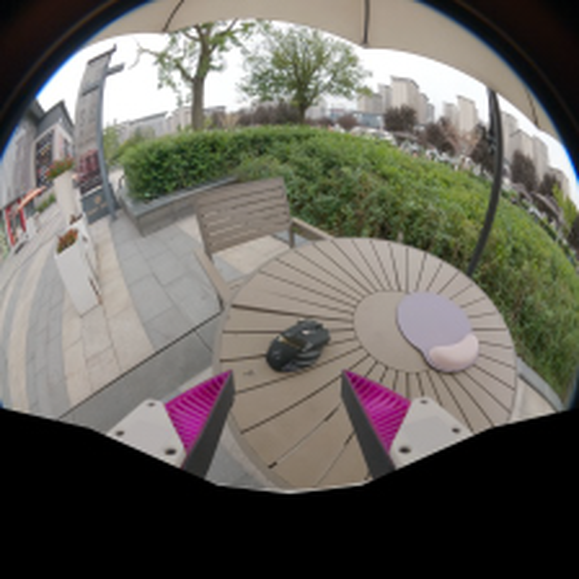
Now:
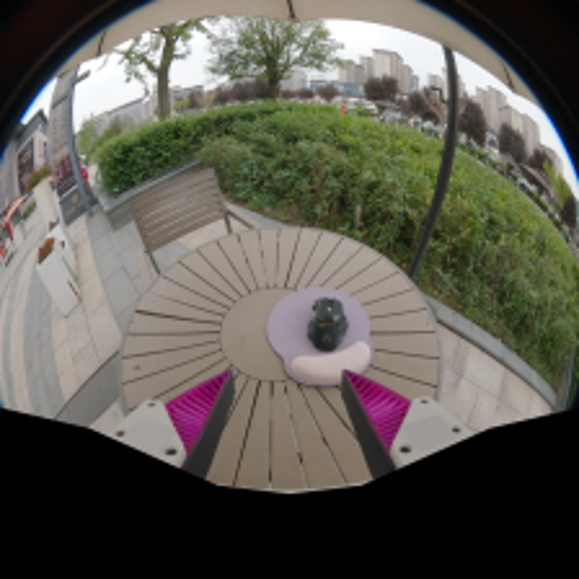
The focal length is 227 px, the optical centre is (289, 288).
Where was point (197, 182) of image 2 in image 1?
[266, 188]
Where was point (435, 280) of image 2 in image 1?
hidden
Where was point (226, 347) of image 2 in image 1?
[365, 344]
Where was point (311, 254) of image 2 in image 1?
[407, 264]
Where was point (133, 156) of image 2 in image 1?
[168, 162]
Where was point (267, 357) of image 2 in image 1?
[407, 351]
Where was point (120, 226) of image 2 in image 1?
[148, 233]
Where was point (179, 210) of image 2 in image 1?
[245, 214]
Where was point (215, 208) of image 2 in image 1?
[282, 217]
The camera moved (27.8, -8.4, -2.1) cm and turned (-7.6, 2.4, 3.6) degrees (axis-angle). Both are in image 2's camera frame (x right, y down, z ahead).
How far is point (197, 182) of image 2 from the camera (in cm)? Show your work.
In image 1: (266, 188)
Lens distortion: too large to triangulate
Depth: about 100.9 cm
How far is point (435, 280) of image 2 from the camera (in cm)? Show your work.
In image 1: hidden, so can't triangulate
Depth: about 150.6 cm
